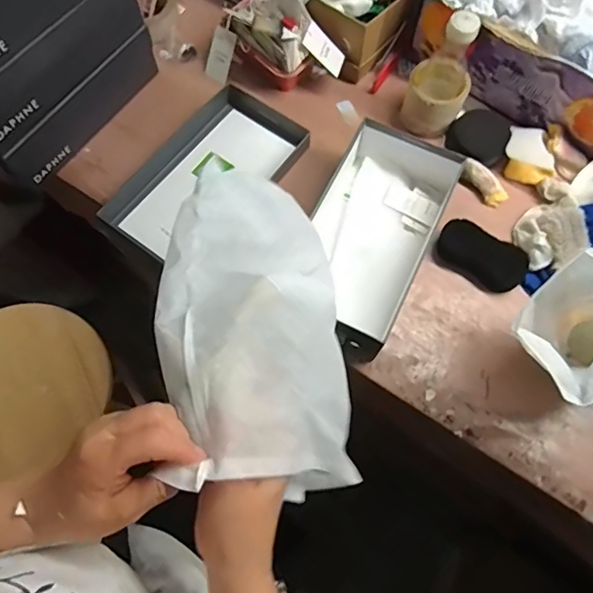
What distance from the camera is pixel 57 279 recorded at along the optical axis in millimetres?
1170

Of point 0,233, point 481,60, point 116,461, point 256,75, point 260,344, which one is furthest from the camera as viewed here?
point 0,233

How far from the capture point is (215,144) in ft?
2.554

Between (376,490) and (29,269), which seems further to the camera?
(29,269)

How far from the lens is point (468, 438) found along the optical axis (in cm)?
63.2

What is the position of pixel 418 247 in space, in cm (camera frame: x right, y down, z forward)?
(17.9, -7.2, 71.2)

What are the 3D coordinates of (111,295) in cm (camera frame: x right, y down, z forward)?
(-47.2, -0.3, 124.3)

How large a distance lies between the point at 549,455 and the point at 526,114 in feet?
1.676

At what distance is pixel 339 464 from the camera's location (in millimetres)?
405

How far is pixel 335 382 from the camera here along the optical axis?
0.415 m

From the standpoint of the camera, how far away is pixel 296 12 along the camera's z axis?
0.740 metres

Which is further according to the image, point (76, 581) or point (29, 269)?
point (29, 269)

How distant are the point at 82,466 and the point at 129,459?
2.9 centimetres

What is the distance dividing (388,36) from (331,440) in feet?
2.223

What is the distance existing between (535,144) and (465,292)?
0.833 ft

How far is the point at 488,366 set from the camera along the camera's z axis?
0.664m

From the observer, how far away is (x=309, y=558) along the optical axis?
0.878 meters

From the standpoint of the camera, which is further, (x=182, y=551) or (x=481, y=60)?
(x=481, y=60)

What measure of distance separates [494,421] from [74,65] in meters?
0.749

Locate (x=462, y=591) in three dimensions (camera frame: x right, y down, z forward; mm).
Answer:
(346, 614, 1012)

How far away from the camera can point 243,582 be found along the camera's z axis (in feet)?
1.054

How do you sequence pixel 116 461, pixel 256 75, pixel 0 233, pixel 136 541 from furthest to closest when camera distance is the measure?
pixel 0 233 > pixel 256 75 > pixel 136 541 > pixel 116 461

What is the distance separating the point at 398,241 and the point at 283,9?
15.82 inches
